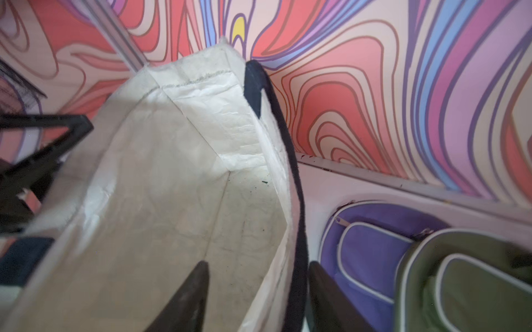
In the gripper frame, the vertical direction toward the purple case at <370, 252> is down.
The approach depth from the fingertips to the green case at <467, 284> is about 6.2 centimeters.
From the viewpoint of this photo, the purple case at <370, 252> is 25.1 centimeters away.
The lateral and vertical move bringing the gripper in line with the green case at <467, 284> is 21.9 centimeters right and 10.2 centimeters down.
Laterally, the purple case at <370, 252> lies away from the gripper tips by 15.2 centimeters right.
